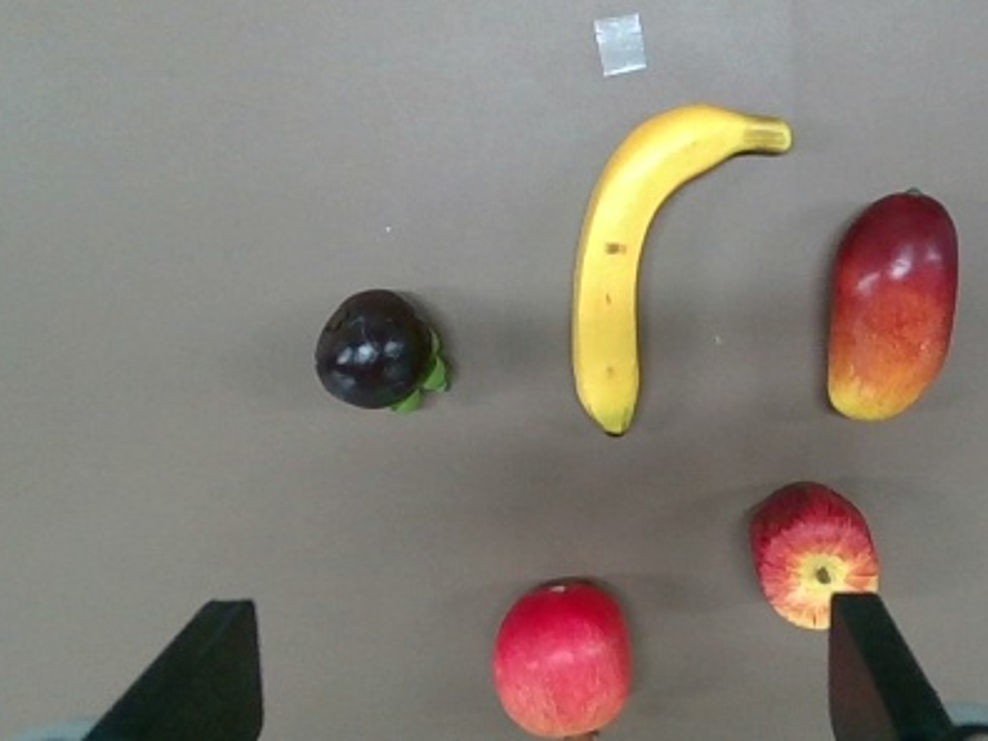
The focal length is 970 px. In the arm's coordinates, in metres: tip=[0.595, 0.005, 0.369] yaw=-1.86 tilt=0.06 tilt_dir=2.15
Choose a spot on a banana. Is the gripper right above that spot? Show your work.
Banana: at (610, 260)
Spot straight below the gripper: (616, 288)
Offset right in the picture ≈ -0.003 m
Offset up in the picture ≈ 0.015 m
Picture right, in the arm's axes = (cos(yaw), sin(yaw)) = (cos(-1.86), sin(-1.86)) = (-0.285, -0.958)
Picture up, in the arm's axes = (-sin(yaw), cos(yaw)) = (0.958, -0.285)
Move = offset right · picture right + offset up · picture up = -0.003 · (-0.285, -0.958) + 0.015 · (0.958, -0.285) = (0.015, -0.001) m
Goal = tip + move = (0.595, 0.005) + (0.015, -0.001) = (0.610, 0.004) m
Length of the move = √(0.015² + (-0.001)²) = 0.015 m
Lined up (within 0.02 m)? 0.015 < 0.02, so yes
